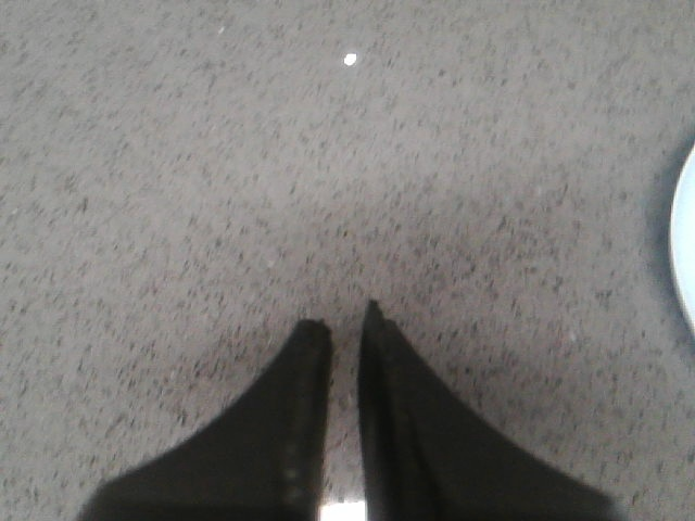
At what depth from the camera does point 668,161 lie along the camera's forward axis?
0.825 feet

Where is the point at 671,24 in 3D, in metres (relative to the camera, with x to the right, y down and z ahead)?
(0.164, -0.108, 0.272)

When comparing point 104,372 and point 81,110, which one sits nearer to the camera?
point 104,372

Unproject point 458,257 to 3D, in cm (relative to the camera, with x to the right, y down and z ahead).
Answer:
(5.1, 1.0, 24.8)

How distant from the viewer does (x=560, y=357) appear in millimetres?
232

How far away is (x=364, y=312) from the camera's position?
245 mm

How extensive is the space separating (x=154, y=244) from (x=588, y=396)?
0.21m

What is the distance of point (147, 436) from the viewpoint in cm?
24.0

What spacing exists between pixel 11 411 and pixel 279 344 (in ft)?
0.42

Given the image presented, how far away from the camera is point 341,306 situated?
0.25m

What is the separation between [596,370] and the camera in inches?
9.01

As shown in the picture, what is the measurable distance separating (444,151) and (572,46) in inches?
3.43

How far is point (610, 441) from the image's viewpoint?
0.22 meters

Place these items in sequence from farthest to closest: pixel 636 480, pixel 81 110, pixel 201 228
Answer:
pixel 81 110 → pixel 201 228 → pixel 636 480

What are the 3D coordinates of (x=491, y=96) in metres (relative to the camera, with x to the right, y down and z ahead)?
(0.072, -0.071, 0.270)

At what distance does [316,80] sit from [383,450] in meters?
0.23

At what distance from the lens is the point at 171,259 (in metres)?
0.26

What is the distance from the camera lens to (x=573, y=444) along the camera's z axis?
222 millimetres

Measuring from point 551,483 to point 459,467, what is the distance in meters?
0.01

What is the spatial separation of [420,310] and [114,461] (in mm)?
152

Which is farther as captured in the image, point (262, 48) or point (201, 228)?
point (262, 48)

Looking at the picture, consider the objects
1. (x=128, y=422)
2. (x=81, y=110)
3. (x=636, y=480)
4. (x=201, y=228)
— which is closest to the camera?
(x=636, y=480)

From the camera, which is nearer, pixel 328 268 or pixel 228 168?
pixel 328 268
